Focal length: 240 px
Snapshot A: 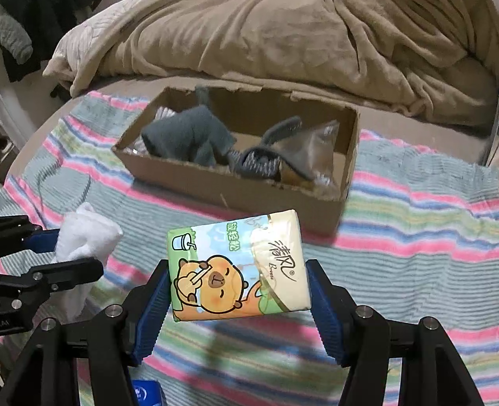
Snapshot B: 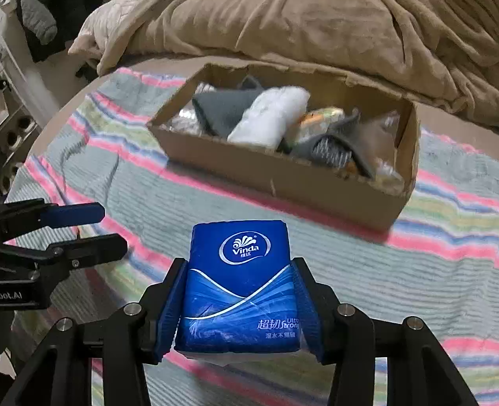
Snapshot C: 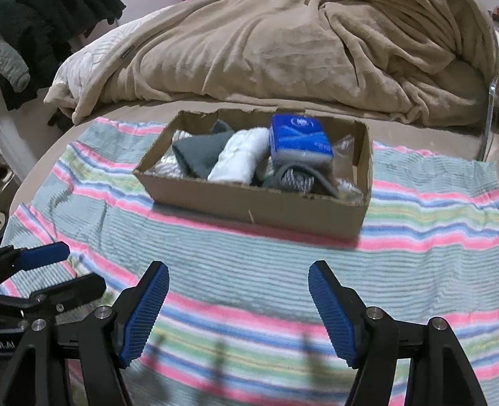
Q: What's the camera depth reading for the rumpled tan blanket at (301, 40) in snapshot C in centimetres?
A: 39 cm
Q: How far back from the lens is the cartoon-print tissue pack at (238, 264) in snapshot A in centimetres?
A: 10 cm
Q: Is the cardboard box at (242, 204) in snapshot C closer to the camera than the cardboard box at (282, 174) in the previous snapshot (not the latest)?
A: No
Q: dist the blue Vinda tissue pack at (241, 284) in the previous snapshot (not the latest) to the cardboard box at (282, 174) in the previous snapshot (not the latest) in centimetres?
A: 11 cm
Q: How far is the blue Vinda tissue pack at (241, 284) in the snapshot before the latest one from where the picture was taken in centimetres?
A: 11 cm
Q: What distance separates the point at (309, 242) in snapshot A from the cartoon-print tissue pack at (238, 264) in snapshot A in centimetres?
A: 13 cm
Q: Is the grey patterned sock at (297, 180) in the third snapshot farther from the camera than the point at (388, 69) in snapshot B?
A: No
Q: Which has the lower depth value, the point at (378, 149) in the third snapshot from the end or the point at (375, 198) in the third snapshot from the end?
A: The point at (375, 198) in the third snapshot from the end
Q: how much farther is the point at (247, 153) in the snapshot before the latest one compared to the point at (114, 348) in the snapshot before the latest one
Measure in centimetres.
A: 13 cm
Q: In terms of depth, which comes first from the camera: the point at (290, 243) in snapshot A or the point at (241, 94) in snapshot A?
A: The point at (290, 243) in snapshot A
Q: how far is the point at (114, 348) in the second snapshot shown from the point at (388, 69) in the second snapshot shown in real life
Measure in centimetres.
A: 47 cm
